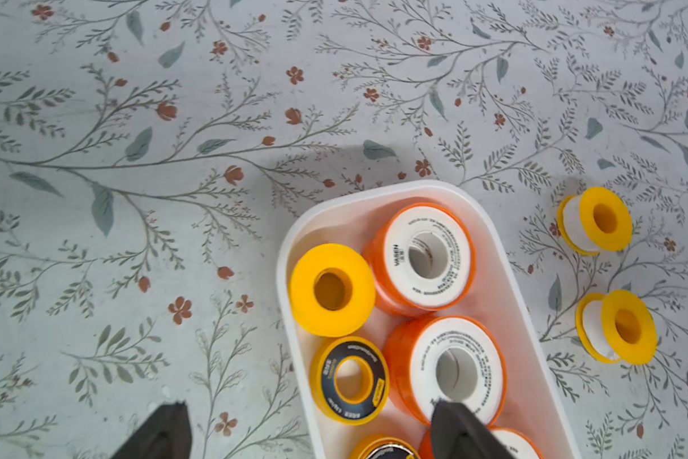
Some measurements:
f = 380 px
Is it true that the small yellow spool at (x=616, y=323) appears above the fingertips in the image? yes
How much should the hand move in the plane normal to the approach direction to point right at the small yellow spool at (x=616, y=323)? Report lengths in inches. right 10.4 inches; down 5.9 inches
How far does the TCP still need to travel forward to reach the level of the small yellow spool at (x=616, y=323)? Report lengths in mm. about 197 millimetres
